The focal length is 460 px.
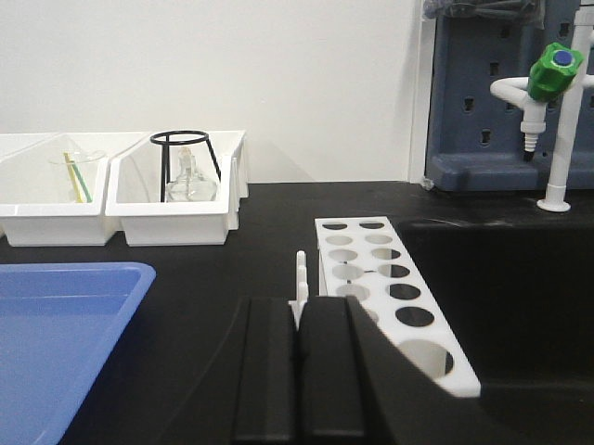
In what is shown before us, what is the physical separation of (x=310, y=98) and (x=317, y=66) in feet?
0.183

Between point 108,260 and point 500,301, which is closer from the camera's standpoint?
point 108,260

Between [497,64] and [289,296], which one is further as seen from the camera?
[497,64]

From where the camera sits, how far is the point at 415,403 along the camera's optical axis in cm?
7.2

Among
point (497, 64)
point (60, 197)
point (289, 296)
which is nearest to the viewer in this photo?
point (289, 296)

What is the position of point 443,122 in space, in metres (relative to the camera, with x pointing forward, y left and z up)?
(0.781, -0.250, 0.148)

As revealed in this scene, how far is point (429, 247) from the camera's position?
2.165ft

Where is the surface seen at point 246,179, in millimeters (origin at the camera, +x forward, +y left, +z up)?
(787, 86, 52)

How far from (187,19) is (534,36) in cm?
55.8

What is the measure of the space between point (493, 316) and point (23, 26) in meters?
0.893

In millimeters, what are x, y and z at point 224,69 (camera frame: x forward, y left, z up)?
(791, 124, 241)

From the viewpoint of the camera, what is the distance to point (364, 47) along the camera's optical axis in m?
0.773

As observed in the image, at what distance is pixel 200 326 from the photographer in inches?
17.35

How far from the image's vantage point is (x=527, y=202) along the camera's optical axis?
2.343 ft

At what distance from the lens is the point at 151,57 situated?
2.583 ft

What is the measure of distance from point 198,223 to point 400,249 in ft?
1.006

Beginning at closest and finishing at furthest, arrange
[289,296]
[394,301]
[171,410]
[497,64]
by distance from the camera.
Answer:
[394,301], [171,410], [289,296], [497,64]

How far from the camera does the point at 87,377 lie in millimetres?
330

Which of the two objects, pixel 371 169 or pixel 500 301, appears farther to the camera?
pixel 371 169

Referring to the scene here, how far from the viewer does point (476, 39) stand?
73.2 cm

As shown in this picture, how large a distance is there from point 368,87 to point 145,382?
60.2 cm

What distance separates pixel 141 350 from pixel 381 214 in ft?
1.344

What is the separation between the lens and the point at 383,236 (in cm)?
39.8
